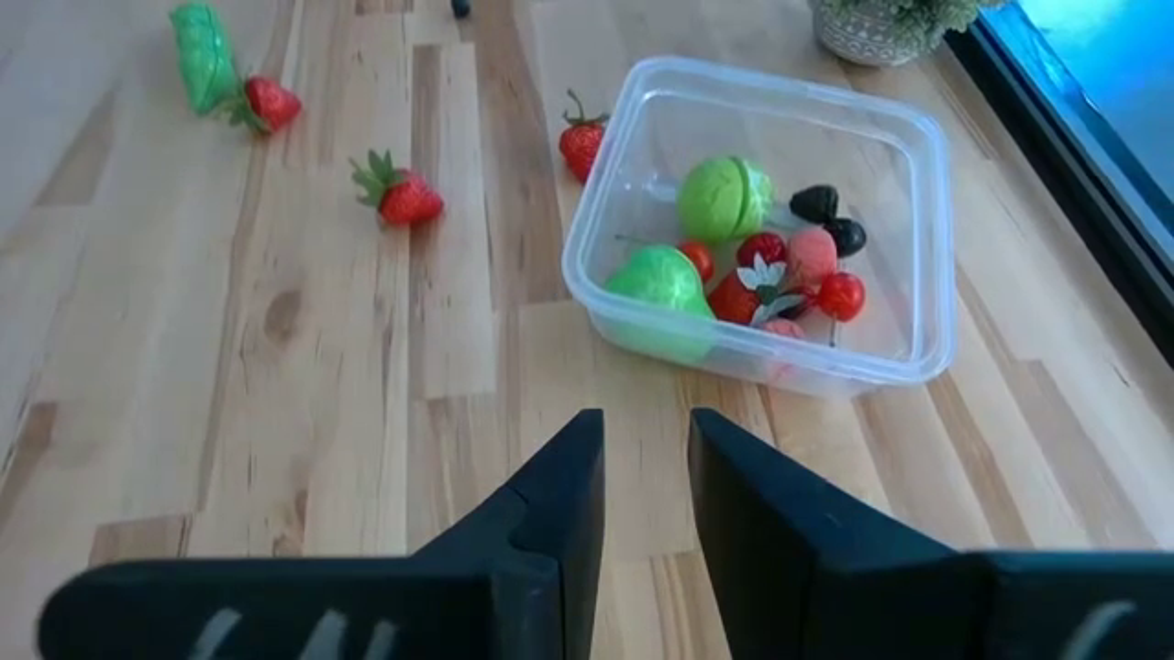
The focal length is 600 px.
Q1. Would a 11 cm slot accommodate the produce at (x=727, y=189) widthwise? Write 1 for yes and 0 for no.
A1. 1

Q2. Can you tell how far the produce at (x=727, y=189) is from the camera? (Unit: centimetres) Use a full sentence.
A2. Measured from the camera, the produce at (x=727, y=189) is 31 cm away.

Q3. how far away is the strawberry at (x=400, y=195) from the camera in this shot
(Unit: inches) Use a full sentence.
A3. From the lens, the strawberry at (x=400, y=195) is about 13 in away.

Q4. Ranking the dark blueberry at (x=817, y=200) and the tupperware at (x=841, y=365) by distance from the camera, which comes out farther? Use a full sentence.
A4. Of the pair the dark blueberry at (x=817, y=200) and the tupperware at (x=841, y=365), the one farther out is the dark blueberry.

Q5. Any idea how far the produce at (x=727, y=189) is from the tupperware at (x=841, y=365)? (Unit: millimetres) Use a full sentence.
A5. A string stretched from the produce at (x=727, y=189) to the tupperware at (x=841, y=365) would measure 114 mm.

